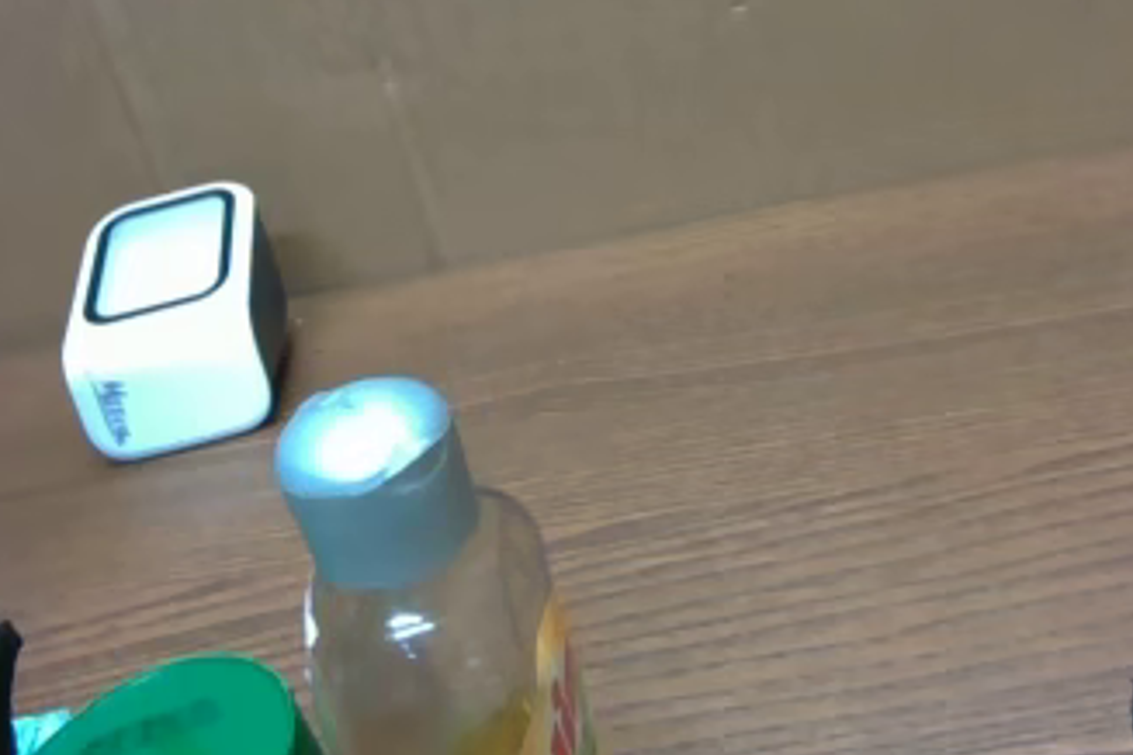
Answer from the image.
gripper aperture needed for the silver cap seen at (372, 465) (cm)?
about 2.8cm
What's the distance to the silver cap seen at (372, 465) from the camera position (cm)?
about 18.3cm
